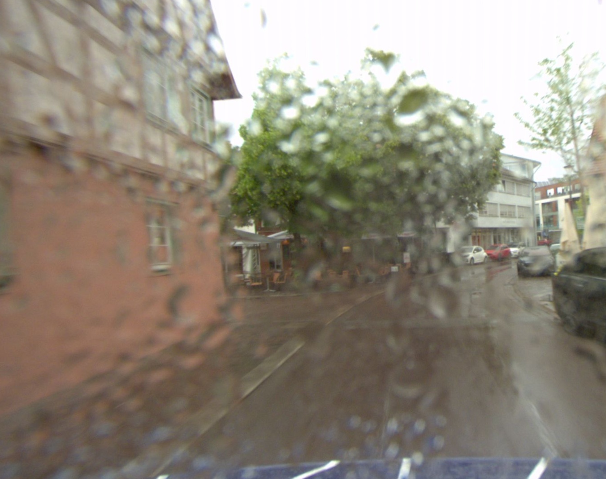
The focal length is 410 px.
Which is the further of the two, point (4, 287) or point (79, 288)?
point (79, 288)

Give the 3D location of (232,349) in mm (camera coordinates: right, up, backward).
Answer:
(-1117, -1958, -7762)

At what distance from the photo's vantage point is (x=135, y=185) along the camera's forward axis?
742 cm

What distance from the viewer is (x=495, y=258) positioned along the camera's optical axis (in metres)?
32.8

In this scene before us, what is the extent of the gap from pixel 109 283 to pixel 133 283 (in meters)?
0.52

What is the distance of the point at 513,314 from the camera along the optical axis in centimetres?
896

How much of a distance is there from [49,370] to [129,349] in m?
1.41

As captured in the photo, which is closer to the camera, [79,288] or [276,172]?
[79,288]

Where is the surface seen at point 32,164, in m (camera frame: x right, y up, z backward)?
(-2.92, 0.84, -5.69)

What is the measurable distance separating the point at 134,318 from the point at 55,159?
2.58 meters

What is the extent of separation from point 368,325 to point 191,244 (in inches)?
159

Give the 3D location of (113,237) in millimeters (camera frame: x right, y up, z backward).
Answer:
(-2573, 11, -6855)

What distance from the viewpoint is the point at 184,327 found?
8.50 m

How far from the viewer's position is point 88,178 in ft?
21.3

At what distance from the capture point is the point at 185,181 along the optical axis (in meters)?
8.74

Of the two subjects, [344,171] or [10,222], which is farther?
[344,171]

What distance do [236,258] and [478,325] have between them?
21447 millimetres

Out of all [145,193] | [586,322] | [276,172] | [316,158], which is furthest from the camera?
[316,158]

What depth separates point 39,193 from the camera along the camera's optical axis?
5754 mm

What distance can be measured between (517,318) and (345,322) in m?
4.05

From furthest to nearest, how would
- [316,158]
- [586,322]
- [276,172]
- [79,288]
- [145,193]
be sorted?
[316,158]
[276,172]
[145,193]
[79,288]
[586,322]

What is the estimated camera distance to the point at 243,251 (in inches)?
1011

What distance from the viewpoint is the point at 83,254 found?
20.7 ft
